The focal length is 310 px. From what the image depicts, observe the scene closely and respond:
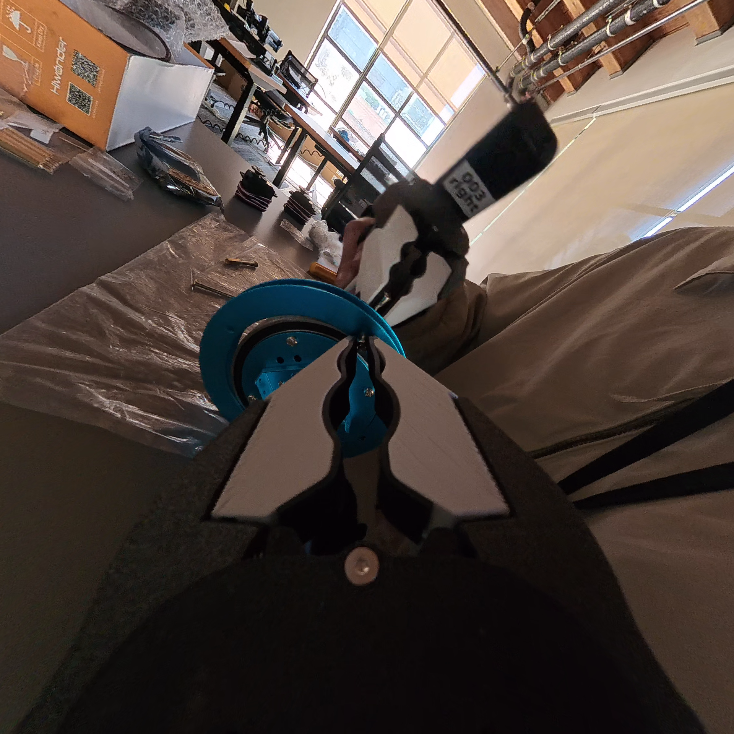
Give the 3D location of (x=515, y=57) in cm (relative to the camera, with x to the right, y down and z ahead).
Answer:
(209.3, -434.4, 432.8)

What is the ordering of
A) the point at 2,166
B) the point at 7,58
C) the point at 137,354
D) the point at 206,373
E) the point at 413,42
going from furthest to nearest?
the point at 413,42, the point at 7,58, the point at 2,166, the point at 137,354, the point at 206,373

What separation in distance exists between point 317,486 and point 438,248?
22.5cm

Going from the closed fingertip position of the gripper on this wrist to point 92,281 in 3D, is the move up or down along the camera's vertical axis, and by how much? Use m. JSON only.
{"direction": "up", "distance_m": 0.042}

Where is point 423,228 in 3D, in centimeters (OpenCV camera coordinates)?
(4.4, -10.8, 24.0)

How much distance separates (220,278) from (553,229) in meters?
3.54

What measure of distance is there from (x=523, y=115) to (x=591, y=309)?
0.630 ft

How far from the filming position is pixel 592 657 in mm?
42

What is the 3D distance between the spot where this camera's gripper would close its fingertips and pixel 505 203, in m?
4.78

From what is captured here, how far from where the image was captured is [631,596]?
164 mm

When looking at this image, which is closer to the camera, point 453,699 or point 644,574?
point 453,699

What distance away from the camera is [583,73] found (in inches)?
155.50

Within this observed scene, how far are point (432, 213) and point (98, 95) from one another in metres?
0.31

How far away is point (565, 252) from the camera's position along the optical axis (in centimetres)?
269.2

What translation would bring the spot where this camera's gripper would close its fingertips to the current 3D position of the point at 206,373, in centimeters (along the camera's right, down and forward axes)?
(-8.5, 1.8, 1.1)

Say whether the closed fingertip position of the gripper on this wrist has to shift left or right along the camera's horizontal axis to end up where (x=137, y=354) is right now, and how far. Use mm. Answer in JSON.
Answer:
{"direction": "left", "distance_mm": 141}

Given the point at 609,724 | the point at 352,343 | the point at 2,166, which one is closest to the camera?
the point at 609,724

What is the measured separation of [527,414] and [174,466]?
268 millimetres

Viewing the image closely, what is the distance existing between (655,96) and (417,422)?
14.212 ft

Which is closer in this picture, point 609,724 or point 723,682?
point 609,724

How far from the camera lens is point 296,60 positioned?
3.56 m

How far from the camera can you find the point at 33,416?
5.43 inches

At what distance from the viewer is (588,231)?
101.94 inches

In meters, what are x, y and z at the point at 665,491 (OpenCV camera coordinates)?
(0.181, 0.076, 0.186)

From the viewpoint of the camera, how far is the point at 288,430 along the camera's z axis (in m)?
0.08

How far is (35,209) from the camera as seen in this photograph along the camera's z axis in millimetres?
208

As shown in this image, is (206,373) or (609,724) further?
(206,373)
